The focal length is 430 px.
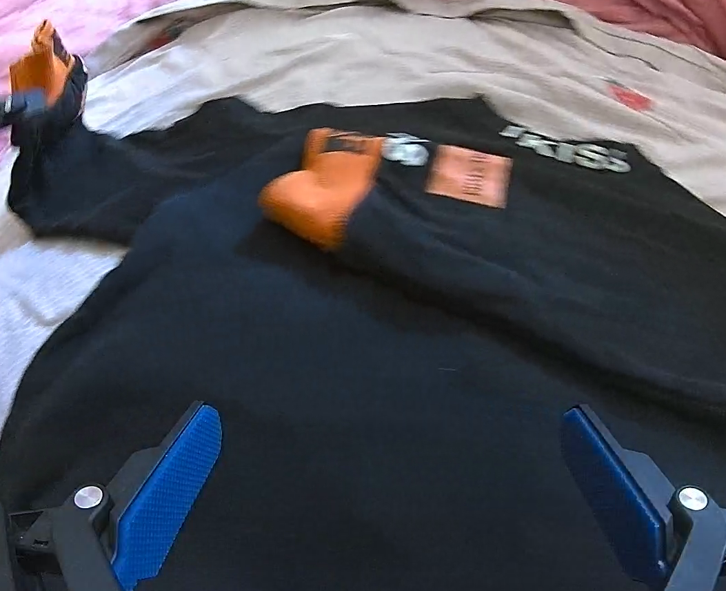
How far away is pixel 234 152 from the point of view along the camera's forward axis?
27.7 centimetres

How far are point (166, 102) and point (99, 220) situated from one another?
0.178 meters

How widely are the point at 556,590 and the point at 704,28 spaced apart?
26.54 inches

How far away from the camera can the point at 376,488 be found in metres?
0.150

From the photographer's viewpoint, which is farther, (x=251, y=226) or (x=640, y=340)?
(x=251, y=226)

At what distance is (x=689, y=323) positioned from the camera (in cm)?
17.8

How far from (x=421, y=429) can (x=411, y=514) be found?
0.114 feet

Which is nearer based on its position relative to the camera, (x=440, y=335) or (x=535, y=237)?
(x=440, y=335)

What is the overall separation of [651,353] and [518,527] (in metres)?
0.108

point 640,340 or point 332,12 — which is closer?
point 640,340

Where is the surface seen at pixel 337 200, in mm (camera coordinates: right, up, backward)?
(-14, 50, -222)

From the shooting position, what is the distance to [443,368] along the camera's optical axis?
17.8 centimetres

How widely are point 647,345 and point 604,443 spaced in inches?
4.88

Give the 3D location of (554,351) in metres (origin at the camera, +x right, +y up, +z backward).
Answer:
(0.086, -0.026, -0.177)

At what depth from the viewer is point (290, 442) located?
0.526ft

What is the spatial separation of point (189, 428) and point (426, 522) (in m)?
0.095

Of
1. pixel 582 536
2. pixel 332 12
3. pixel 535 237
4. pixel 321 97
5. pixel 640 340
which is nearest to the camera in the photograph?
pixel 582 536

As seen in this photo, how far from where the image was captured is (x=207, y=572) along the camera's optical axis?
129 mm

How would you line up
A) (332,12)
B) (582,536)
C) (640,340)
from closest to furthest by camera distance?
(582,536), (640,340), (332,12)

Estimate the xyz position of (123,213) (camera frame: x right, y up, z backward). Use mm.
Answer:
(-164, 54, -250)

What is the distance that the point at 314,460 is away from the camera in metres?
0.156

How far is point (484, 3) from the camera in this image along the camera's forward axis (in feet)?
1.349

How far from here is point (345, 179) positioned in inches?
9.22
